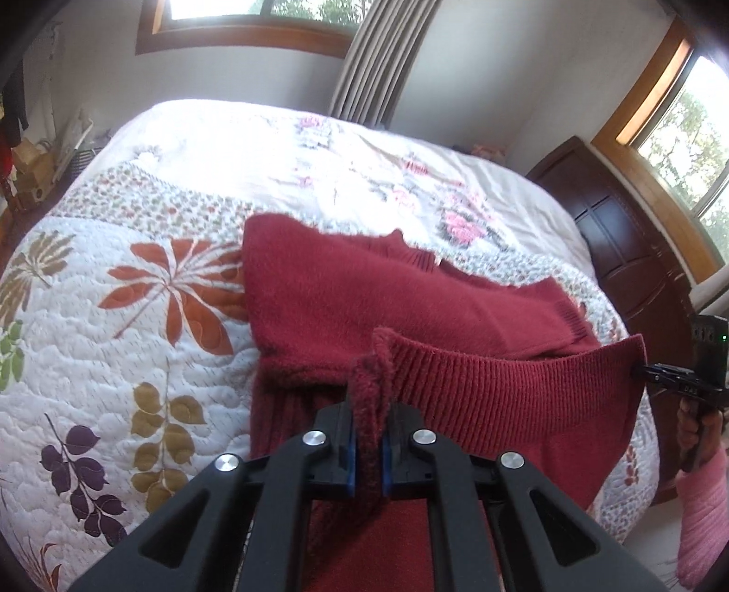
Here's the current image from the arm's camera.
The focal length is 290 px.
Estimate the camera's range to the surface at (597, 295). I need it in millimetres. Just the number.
507
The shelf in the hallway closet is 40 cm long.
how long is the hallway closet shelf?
40 cm
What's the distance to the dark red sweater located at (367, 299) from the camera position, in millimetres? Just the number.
243
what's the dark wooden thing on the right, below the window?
The bed's headboard
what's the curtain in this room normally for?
It's for covering the window to block light and give privacy.
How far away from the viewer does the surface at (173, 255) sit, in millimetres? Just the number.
212
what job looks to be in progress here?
A red knitted garment is being folded on a bed using grippers.
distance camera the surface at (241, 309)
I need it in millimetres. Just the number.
215
